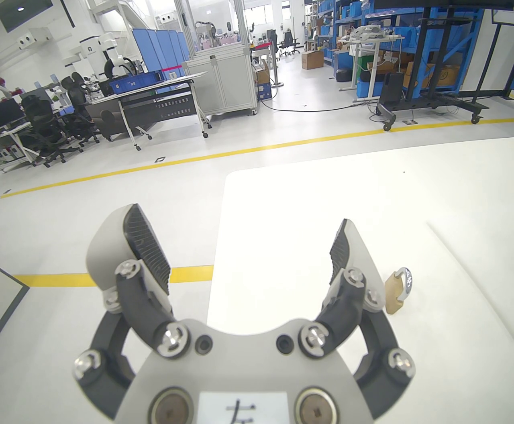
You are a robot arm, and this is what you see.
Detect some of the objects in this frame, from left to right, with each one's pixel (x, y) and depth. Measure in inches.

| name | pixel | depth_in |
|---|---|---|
| blue plastic bin | [130, 83] | 85.2 |
| cardboard box | [262, 77] | 125.1 |
| blue plastic bin | [264, 92] | 130.9 |
| black office chair | [288, 47] | 224.6 |
| cardboard box | [310, 60] | 193.1 |
| blue plastic bin | [345, 10] | 140.5 |
| blue plastic bin | [362, 88] | 98.2 |
| brass padlock | [398, 286] | 8.8 |
| black rolling stand | [432, 98] | 77.5 |

